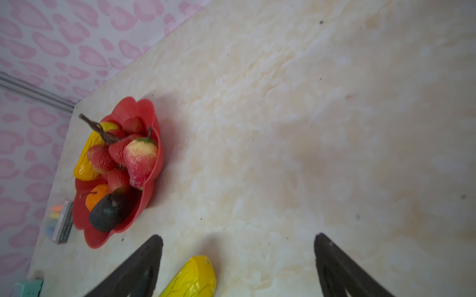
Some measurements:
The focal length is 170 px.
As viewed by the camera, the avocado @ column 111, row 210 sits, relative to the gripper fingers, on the left.
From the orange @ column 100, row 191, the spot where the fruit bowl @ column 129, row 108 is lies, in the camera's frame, 0.04 metres to the right, 0.15 metres up and 0.03 metres forward.
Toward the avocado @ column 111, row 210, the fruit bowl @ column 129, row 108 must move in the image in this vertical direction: down.
